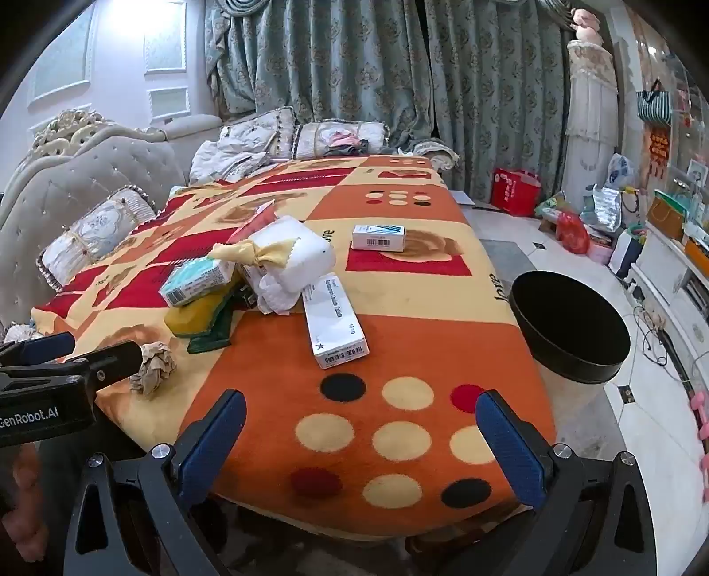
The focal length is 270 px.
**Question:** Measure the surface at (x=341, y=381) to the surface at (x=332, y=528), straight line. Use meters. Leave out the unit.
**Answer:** 0.117

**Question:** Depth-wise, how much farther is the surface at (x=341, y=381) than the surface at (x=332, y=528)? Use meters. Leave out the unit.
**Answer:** 0.078

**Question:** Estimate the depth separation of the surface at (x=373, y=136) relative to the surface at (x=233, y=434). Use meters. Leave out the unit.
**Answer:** 1.420

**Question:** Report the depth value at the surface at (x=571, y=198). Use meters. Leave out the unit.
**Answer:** 1.574

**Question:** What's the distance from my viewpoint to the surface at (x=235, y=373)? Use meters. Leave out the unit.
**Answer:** 0.228

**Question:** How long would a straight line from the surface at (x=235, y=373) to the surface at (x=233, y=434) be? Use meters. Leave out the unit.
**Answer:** 0.149

